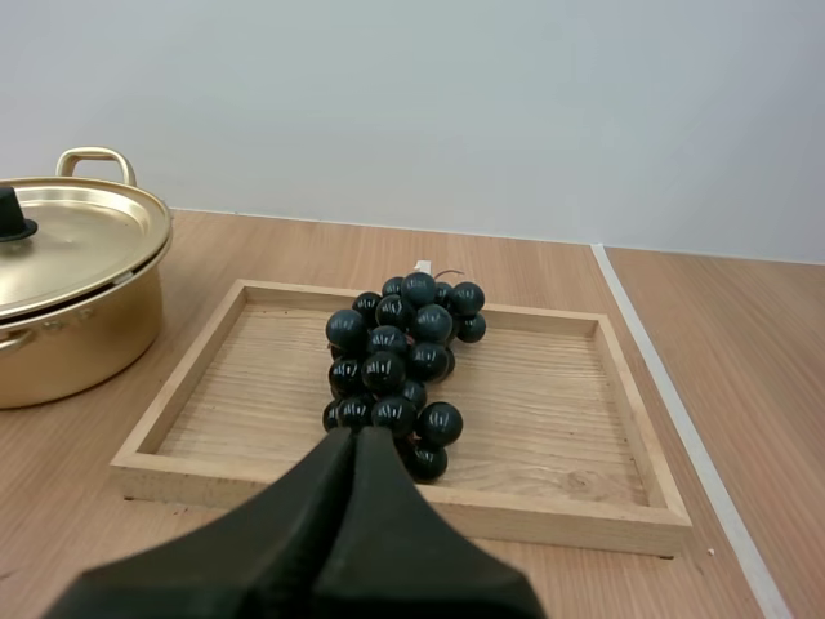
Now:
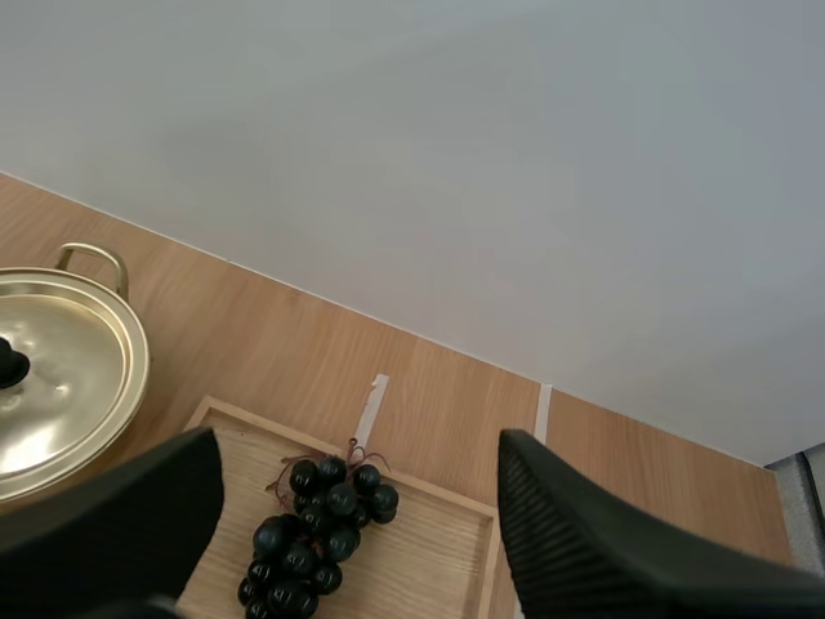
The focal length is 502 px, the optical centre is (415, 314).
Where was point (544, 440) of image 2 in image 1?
[617, 280]
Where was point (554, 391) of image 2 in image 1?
[607, 248]
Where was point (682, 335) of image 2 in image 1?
[710, 105]
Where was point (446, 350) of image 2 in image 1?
[481, 238]
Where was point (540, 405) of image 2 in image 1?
[598, 259]
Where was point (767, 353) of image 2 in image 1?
[804, 90]
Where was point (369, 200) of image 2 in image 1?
[362, 62]
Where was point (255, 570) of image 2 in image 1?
[338, 371]
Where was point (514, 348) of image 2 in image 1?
[549, 205]
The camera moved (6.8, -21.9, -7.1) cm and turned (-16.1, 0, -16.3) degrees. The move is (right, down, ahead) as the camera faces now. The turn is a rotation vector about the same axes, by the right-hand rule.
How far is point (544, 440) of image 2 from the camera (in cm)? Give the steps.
Same point in image 1: (617, 280)
Lens distortion: small
Corrected for the turn = (617, 280) rotated by (16.1, 0, 16.3) degrees = (648, 196)
Disparity in y = 196 - 440 = -244 px
Pixels from centre = 196 - 314 = -118 px
Depth = (focal length * move down - pixels from centre * move ahead) / disparity = (502 * (-21.9) - (-118) * (-7.1)) / (-244) = (-10993.8 - 837.8) / (-244) = -11831.6 / (-244) = 48.5 cm
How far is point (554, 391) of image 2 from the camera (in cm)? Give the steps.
Same point in image 1: (607, 248)
Lens distortion: small
Corrected for the turn = (607, 248) rotated by (16.1, 0, 16.3) degrees = (652, 160)
Disparity in y = 160 - 391 = -231 px
Pixels from centre = 160 - 314 = -154 px
Depth = (focal length * move down - pixels from centre * move ahead) / disparity = (502 * (-21.9) - (-154) * (-7.1)) / (-231) = (-10993.8 - 1093.4) / (-231) = -12087.2 / (-231) = 52.3 cm
